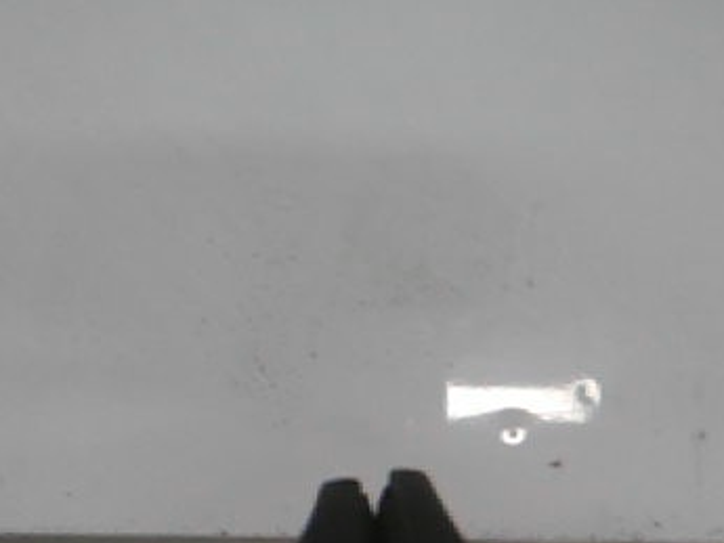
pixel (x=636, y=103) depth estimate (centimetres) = 19.1
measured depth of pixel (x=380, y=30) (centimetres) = 19.0
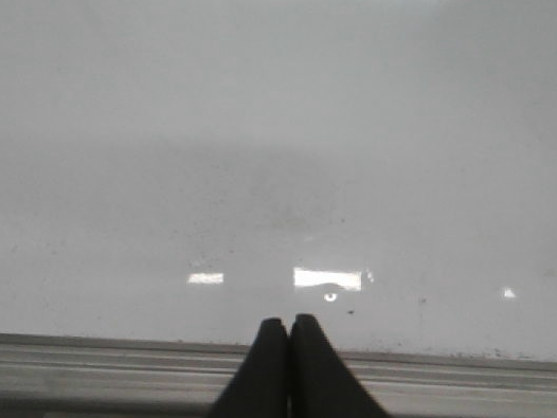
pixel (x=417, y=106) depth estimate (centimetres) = 19.4
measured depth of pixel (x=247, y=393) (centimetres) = 8.1
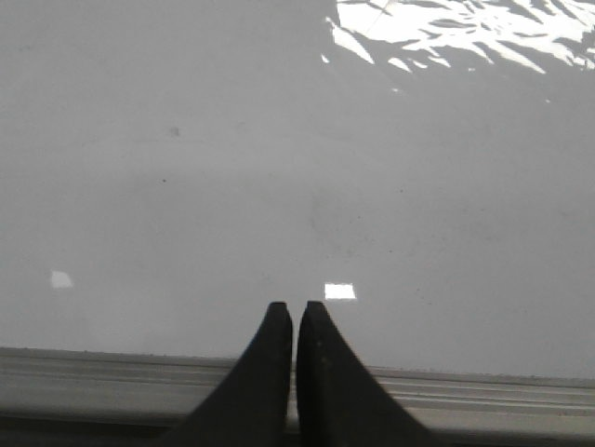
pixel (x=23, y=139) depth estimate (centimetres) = 16.5
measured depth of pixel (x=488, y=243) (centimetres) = 16.2
